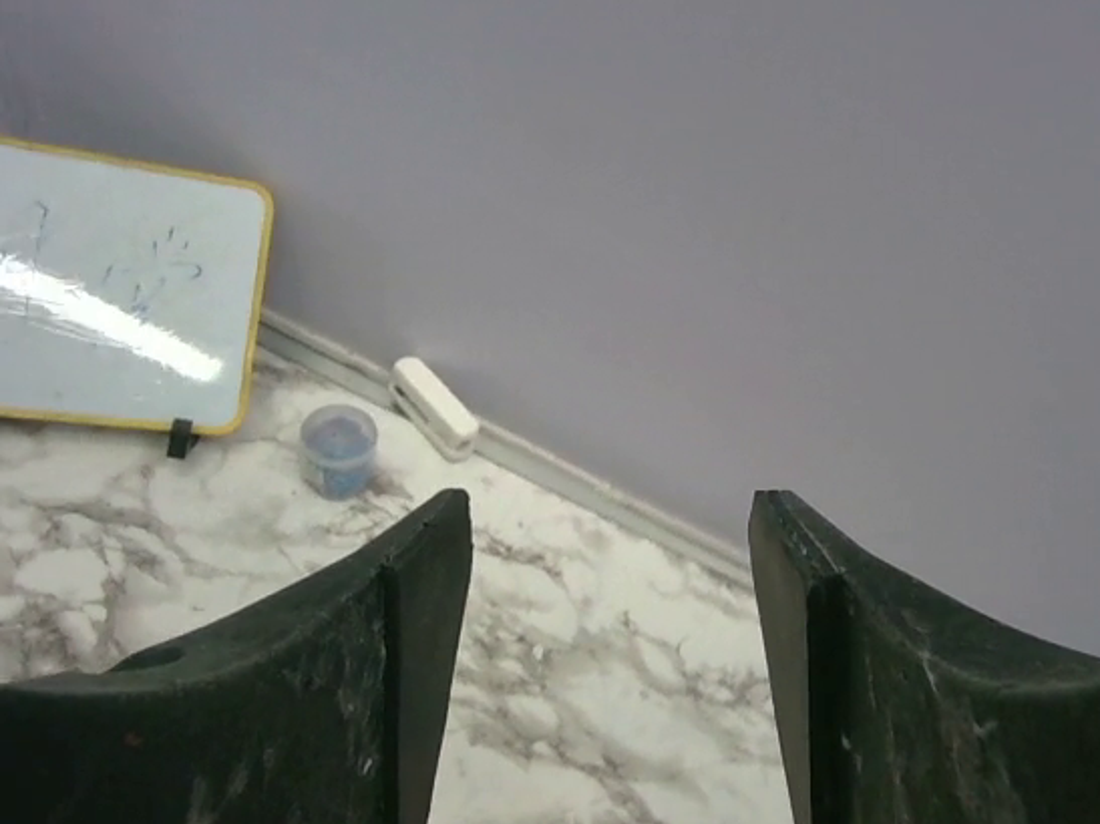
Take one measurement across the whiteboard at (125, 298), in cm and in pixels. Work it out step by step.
Actual size ~ 20.8 cm
Endpoints: (114, 424), (137, 164)
Apparent size = sqrt((137 - 114)**2 + (424 - 164)**2) = 261 px
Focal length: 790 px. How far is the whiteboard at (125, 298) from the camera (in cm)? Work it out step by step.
Depth = focal length * actual size / apparent size = 790 * 20.8 / 261 = 63.0 cm
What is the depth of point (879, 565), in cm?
10.3
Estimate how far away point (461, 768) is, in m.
0.55
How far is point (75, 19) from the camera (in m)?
0.60
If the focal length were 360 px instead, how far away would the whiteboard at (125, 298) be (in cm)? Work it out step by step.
Depth = focal length * actual size / apparent size = 360 * 20.8 / 261 = 28.7 cm
